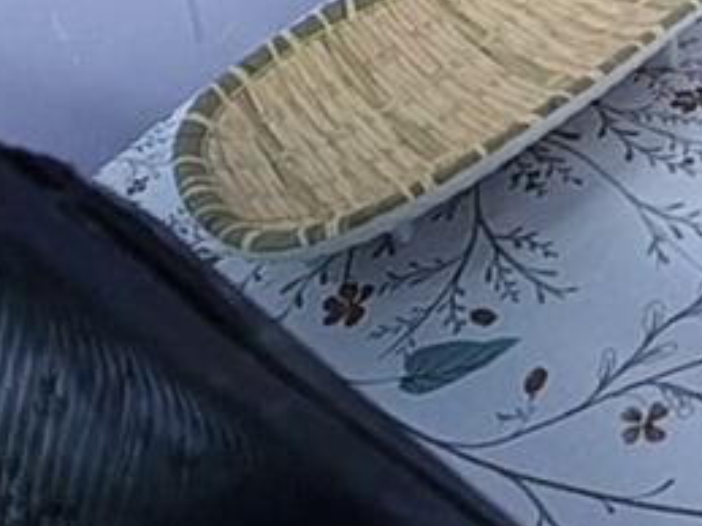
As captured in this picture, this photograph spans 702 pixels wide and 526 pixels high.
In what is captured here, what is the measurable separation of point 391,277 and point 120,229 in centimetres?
22.6

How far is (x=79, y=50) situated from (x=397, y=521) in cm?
52.1

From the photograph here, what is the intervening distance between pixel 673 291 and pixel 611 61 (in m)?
0.070

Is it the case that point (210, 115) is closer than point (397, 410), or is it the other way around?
point (397, 410)

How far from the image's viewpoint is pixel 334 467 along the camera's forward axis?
0.115 feet

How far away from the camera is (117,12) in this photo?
0.515 meters

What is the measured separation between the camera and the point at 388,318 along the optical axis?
0.872ft

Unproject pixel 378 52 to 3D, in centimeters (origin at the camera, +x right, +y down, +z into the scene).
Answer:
(0.9, -8.4, 36.5)

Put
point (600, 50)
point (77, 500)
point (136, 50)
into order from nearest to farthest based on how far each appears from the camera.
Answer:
point (77, 500) → point (600, 50) → point (136, 50)

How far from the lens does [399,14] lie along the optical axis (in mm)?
369

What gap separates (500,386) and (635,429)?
40 mm

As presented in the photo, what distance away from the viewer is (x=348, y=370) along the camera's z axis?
25.6 cm

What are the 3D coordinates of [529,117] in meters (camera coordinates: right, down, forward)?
(0.047, -0.039, 0.243)

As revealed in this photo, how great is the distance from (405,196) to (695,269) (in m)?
0.077

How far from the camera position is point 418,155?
31.1cm

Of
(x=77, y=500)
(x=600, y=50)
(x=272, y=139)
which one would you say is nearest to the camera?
(x=77, y=500)

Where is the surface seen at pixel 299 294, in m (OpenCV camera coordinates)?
(-0.016, 0.010, 0.296)

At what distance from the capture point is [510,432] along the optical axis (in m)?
0.213

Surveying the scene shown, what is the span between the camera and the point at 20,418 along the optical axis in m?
0.031

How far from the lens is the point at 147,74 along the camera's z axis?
537 mm

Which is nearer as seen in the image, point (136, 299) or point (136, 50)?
point (136, 299)

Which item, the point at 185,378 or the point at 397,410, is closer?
the point at 185,378

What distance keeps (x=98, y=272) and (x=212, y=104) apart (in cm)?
33.0
